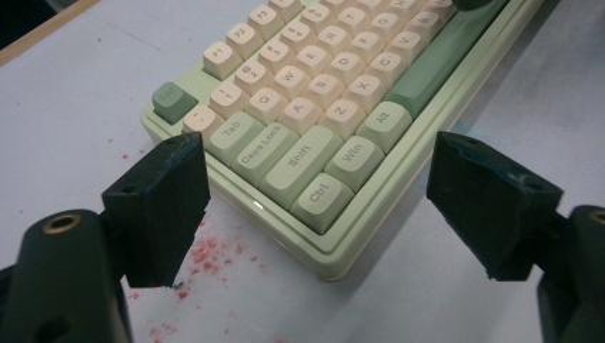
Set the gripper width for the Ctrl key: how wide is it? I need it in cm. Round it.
2
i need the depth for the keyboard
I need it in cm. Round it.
14
